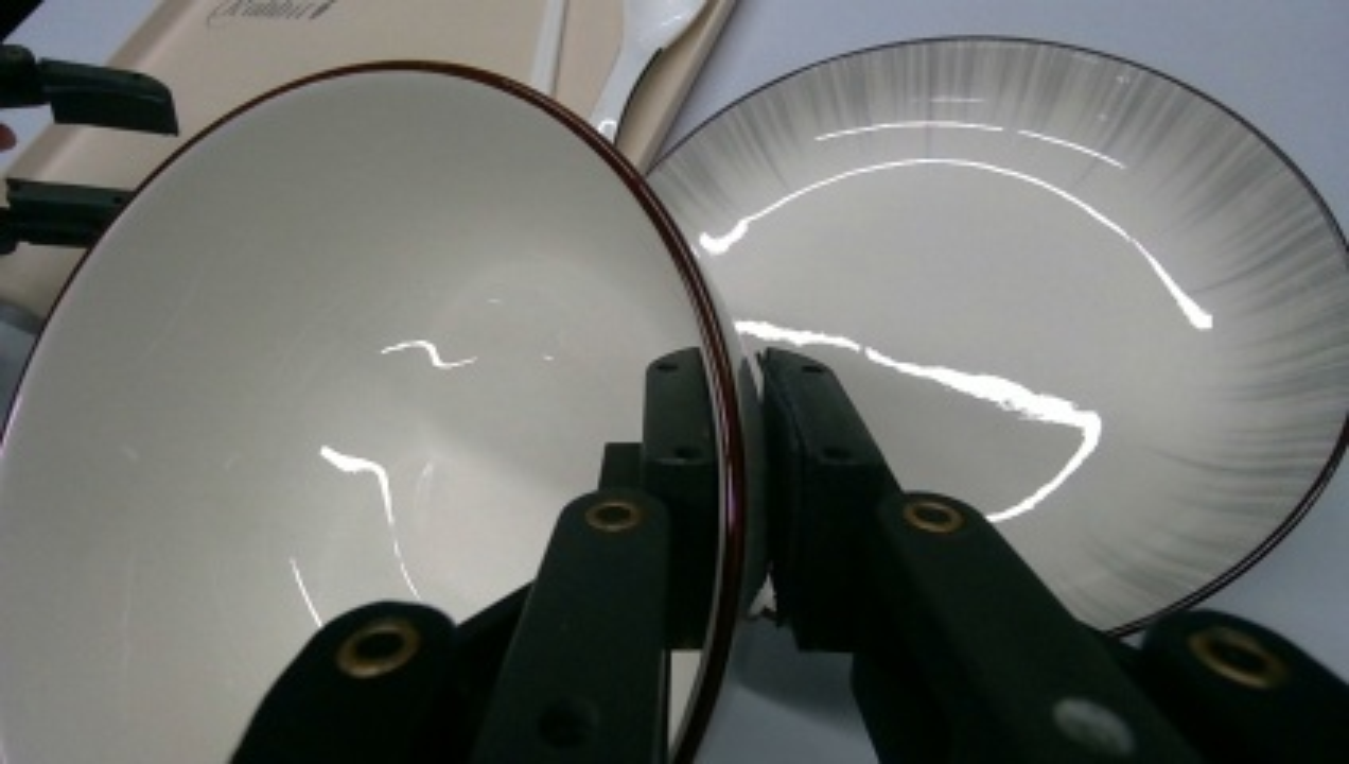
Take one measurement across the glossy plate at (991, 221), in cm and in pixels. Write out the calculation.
Physical size ~ 17.2 cm
Edge pixels: (812, 67), (1302, 508)
Apparent size = sqrt((1302 - 812)**2 + (508 - 67)**2) = 659 px
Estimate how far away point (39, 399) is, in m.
0.154
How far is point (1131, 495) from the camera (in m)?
0.168
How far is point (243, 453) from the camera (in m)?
0.178
